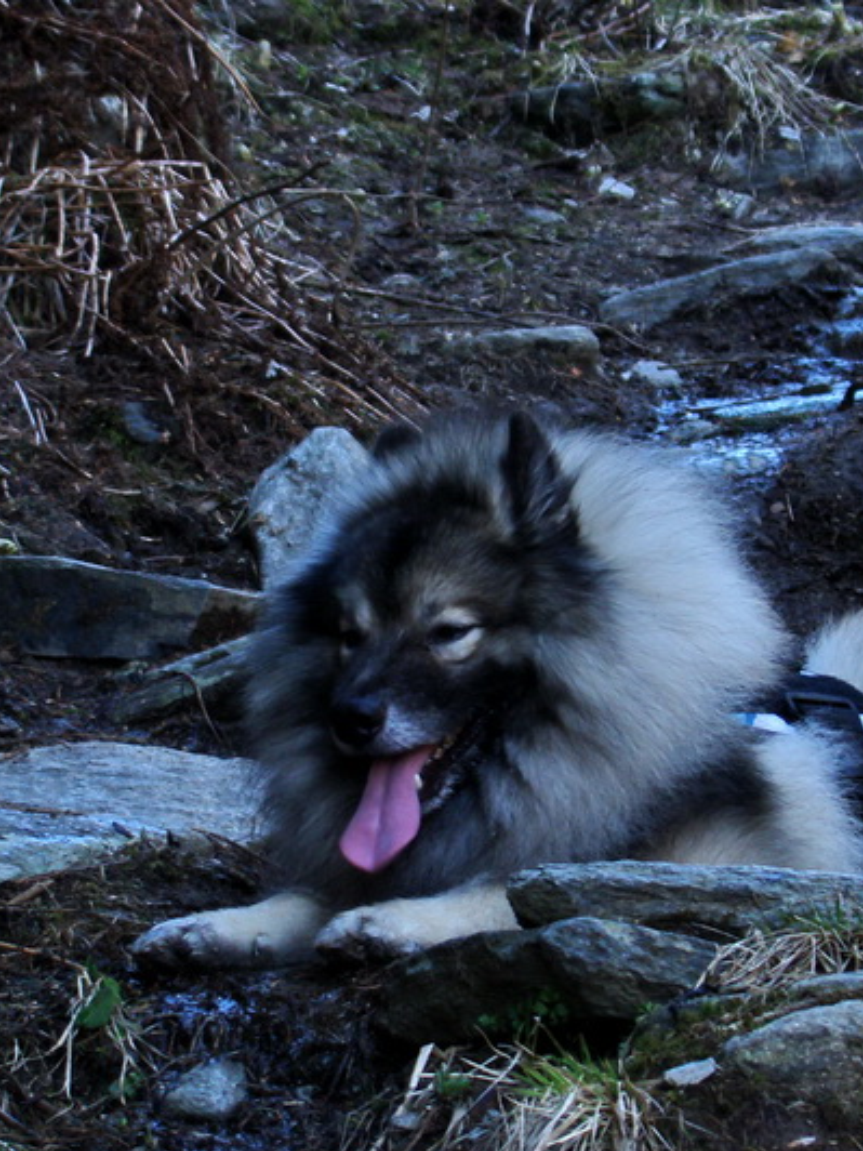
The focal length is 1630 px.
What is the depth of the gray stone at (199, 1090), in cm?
338.5
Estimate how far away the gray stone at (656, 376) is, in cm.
864.1
